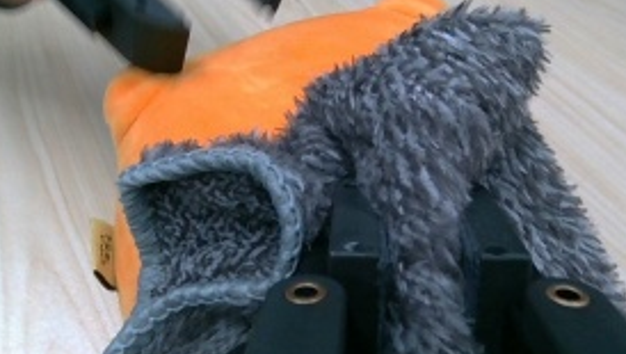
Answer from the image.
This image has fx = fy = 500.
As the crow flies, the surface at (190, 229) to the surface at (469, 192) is 5.2 cm.
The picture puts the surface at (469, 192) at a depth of 8.4 cm.
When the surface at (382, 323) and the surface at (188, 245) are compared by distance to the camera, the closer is the surface at (382, 323).
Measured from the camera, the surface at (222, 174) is 9.3 cm away.
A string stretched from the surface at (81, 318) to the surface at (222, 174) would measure 12.4 cm.
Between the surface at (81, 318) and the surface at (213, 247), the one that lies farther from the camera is the surface at (81, 318).
